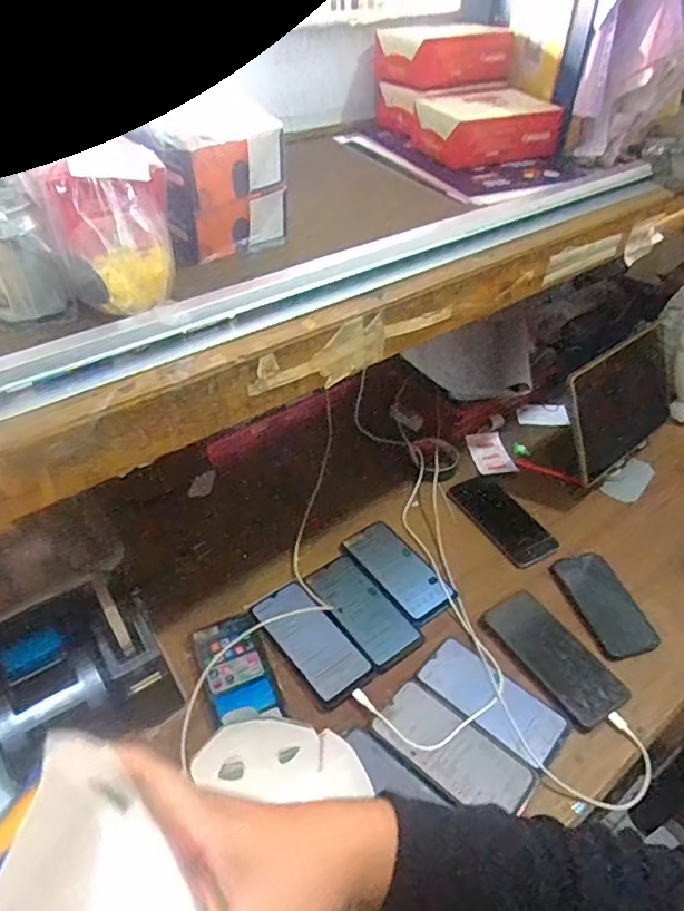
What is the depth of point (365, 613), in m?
0.785
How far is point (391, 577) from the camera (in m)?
0.836
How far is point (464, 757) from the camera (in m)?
0.664
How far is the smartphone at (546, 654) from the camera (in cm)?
74.9
